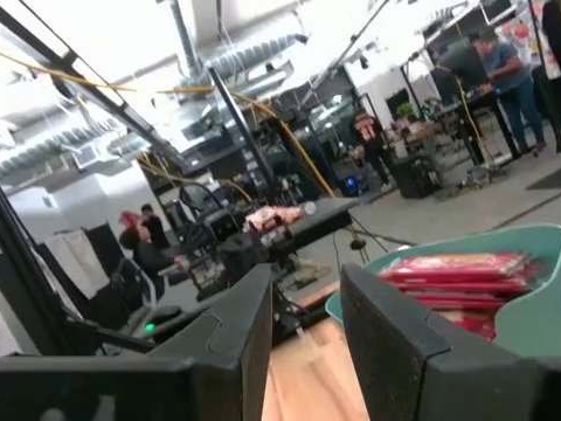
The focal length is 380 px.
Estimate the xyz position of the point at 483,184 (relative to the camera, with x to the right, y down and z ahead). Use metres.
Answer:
(2.057, -0.266, 3.852)

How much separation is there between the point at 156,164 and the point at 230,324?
5.031 m

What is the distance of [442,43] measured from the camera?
15.884 feet

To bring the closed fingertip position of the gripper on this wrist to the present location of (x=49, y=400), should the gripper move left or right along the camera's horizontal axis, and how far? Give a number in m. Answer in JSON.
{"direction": "left", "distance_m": 0.030}

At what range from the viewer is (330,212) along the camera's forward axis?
109.2cm

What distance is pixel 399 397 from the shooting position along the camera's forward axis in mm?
68

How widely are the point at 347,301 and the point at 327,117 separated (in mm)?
5274

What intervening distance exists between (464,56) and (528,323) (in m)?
3.902

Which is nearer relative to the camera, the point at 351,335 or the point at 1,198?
the point at 351,335

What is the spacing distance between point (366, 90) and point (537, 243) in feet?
16.358

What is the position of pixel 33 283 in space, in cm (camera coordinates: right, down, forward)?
(-45.3, 13.4, 67.6)

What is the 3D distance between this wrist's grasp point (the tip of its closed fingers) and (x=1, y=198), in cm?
77.8

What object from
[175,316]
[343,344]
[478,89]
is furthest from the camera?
[478,89]

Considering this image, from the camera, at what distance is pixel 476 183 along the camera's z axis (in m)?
3.854

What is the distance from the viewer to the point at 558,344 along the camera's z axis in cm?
35.1

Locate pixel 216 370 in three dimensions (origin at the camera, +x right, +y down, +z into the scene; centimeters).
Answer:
(-0.8, 2.0, 4.6)

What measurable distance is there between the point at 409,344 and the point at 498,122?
442.1 centimetres

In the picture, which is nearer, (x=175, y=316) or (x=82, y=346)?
(x=82, y=346)

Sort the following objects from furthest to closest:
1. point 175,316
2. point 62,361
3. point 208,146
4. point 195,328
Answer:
point 208,146
point 175,316
point 195,328
point 62,361

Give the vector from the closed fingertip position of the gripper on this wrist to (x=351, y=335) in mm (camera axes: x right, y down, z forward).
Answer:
(9, 11, -17)

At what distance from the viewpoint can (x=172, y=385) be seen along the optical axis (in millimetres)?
34

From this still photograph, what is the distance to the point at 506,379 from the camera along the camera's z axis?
0.135 feet

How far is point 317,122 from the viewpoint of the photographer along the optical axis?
518.2cm

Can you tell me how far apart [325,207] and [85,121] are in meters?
3.754

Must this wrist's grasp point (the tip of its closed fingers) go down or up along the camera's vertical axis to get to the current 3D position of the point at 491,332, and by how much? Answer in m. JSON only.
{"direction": "down", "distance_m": 0.110}

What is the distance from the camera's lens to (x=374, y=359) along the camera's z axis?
79 millimetres

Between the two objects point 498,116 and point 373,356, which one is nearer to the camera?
point 373,356
